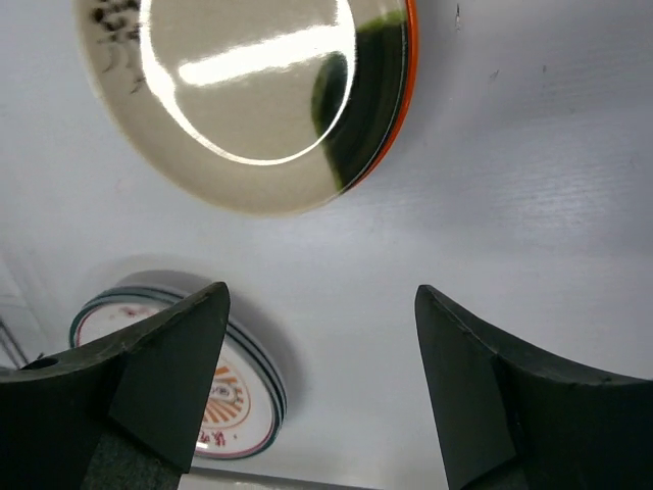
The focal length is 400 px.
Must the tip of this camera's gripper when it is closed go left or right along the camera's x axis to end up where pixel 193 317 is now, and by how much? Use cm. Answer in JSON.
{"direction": "left", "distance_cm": 3.5}

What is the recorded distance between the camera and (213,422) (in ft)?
1.134

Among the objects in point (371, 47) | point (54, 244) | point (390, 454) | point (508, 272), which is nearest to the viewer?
point (371, 47)

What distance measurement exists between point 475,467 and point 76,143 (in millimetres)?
280

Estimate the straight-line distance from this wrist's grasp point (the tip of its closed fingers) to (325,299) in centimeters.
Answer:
11.9

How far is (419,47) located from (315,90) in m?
0.051

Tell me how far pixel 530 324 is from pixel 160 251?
24.7 cm

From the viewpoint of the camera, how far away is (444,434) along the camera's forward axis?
4.35 inches

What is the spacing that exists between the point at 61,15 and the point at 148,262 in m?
0.158

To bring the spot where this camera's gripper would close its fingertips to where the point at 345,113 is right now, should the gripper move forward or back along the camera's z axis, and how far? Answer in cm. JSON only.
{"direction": "forward", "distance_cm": 4.0}

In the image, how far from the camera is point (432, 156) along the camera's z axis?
202mm

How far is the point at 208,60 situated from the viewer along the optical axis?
200 mm

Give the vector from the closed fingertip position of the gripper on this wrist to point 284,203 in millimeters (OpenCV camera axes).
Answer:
(-22, -40, 66)

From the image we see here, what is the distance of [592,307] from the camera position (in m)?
0.221

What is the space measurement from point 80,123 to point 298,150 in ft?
0.475

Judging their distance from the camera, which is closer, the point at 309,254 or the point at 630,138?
the point at 630,138

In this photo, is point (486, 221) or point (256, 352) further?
point (256, 352)

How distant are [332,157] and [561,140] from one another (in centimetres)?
10.7

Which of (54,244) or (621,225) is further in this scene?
(54,244)

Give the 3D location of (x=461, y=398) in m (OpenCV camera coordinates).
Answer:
(0.030, 0.037, 0.095)

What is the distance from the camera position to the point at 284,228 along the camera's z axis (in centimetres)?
24.6

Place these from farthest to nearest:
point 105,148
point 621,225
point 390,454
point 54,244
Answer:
1. point 390,454
2. point 54,244
3. point 105,148
4. point 621,225

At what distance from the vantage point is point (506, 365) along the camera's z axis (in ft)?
0.246

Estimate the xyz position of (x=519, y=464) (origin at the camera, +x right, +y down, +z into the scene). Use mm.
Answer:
(32, 39, 69)

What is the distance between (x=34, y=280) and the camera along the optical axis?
1.098ft

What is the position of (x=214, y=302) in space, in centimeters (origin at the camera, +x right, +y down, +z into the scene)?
(-4.1, 2.0, 13.5)

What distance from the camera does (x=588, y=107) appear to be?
174mm
